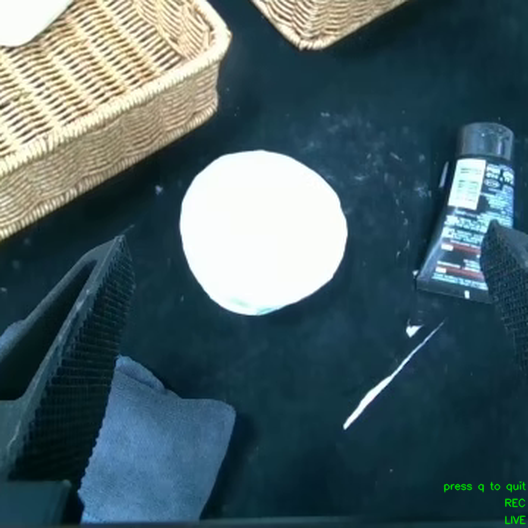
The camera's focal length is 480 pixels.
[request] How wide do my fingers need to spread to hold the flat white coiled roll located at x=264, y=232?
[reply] 10.5 cm
